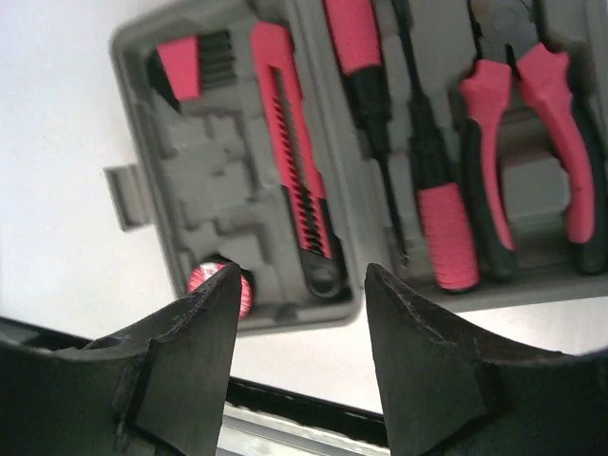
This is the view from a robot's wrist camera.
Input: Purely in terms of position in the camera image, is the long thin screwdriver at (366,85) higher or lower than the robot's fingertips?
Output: In the camera image, the long thin screwdriver at (366,85) appears higher than the robot's fingertips.
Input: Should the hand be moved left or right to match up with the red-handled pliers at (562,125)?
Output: I'm going with right.
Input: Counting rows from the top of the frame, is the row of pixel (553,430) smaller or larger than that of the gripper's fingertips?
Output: The row number is larger for pixel (553,430).
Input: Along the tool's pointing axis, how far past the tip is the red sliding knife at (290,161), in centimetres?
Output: That'd be 8.2 cm.
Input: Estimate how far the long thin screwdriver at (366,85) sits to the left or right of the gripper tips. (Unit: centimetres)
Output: Approximately 3.3 cm to the right.
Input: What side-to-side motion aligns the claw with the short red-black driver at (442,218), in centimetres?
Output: That's 7.0 cm to the right.
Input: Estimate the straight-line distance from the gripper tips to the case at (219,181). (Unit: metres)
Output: It measures 0.103 m.
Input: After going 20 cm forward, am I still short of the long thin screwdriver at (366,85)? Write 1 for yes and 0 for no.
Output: 0
